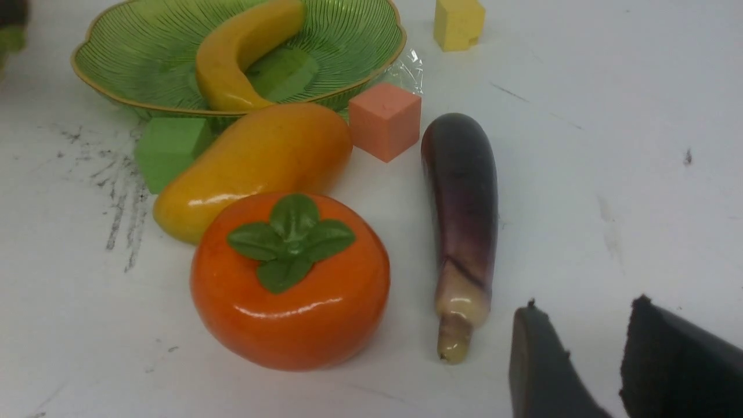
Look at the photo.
> Of the statements the banana is nearer or the green leaf cap at [290, 242] is nearer, regarding closeness to the lens, which one is an error?
The banana is nearer.
> If a cloth is pulled across the picture starting from the right edge, which gets covered first: the banana or the eggplant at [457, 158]?
The eggplant.
> Would the banana need a longer hook than the green leaf cap at [290, 242] to pull it in to the camera?
Yes.
> Asked which side of the eggplant the green leaf cap at [290, 242] is on, which answer would be the truth, left or right?
Left.
> Splitting the photo down the middle, which half would be wrong to throw away if the banana is needed, right or left?
Left.
